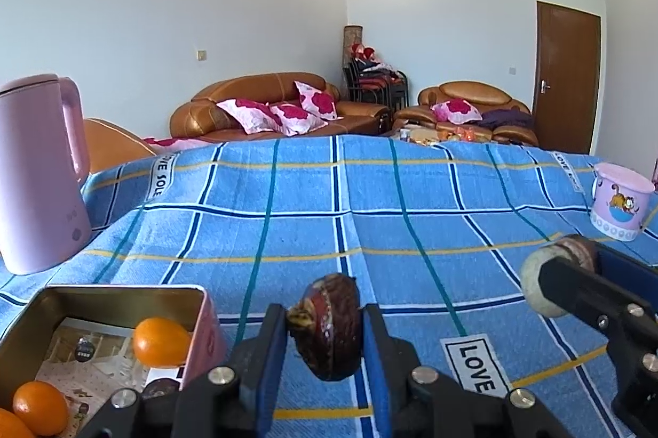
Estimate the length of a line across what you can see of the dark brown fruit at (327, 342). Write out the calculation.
Physical size ≈ 3.9 cm
Edge pixels: (319, 278), (333, 381)
Size in the image = sqrt((333 - 319)^2 + (381 - 278)^2) = 104 px
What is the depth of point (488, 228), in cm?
33.2
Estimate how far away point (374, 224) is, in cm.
34.3
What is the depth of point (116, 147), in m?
0.942
